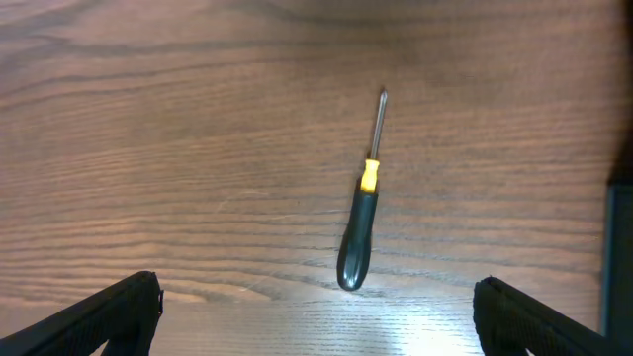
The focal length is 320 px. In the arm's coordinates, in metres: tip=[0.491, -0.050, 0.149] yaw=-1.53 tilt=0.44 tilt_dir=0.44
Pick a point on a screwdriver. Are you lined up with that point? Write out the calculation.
Screwdriver: pixel (352, 266)
Going straight down, the gripper lands at: (352, 213)
Error right in the picture ≈ 0.000 m
Error up in the picture ≈ -0.038 m
Picture right, in the arm's axes = (cos(yaw), sin(yaw)) = (cos(-1.53), sin(-1.53)) = (0.041, -0.999)
Picture up, in the arm's axes = (-sin(yaw), cos(yaw)) = (0.999, 0.041)
Move = error right × picture right + error up × picture up = 0.000 × (0.041, -0.999) + (-0.038) × (0.999, 0.041) = (-0.038, -0.002) m
Target = tip + move = (0.491, -0.050) + (-0.038, -0.002) = (0.453, -0.052) m
Distance to move = √((-0.038)² + (-0.002)²) = 0.038 m
Lined up (within 0.02 m)? 0.038 ≥ 0.02, so no
